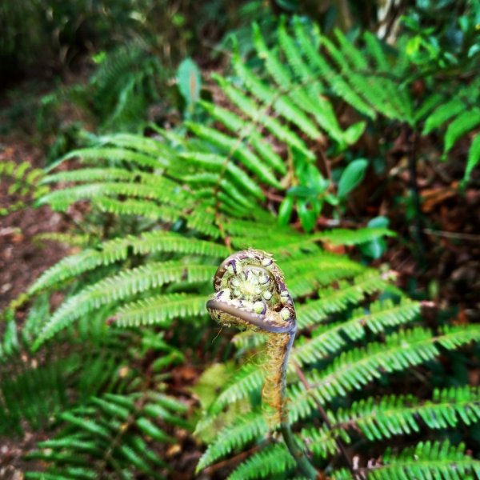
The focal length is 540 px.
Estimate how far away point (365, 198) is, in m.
0.685
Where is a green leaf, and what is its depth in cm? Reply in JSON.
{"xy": [352, 177], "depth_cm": 56.3}
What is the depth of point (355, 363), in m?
0.443
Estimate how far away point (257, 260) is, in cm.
28.8
